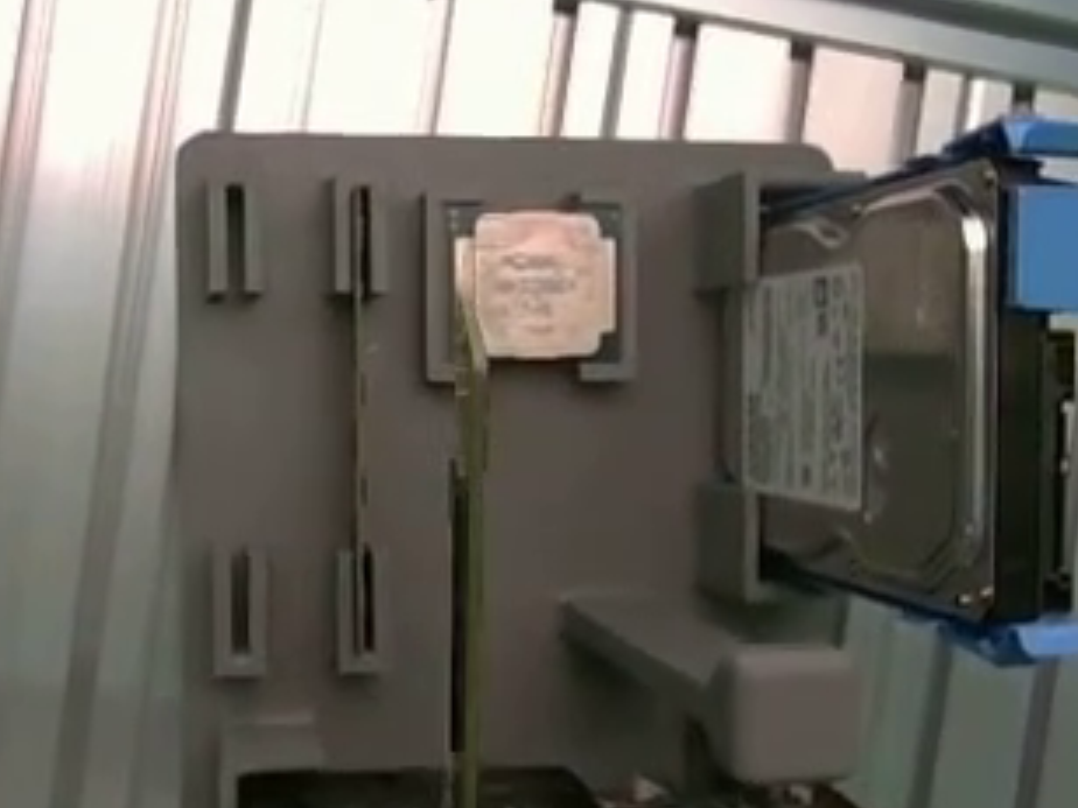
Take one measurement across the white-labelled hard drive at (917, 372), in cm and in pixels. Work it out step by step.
Physical size ≈ 10.7 cm
Endpoints: (904, 607), (930, 156)
Size in pixels = √((930 - 904)² + (607 - 156)²) = 452 px
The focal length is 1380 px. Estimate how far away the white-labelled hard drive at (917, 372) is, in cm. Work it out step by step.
Depth = focal length × physical size / size in pixels = 1380 × 10.7 / 452 = 32.7 cm
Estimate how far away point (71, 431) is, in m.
0.417
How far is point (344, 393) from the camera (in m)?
0.420
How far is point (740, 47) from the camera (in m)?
0.445
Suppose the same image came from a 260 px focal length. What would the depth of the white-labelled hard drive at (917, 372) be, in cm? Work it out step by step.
Depth = focal length × physical size / size in pixels = 260 × 10.7 / 452 = 6.2 cm
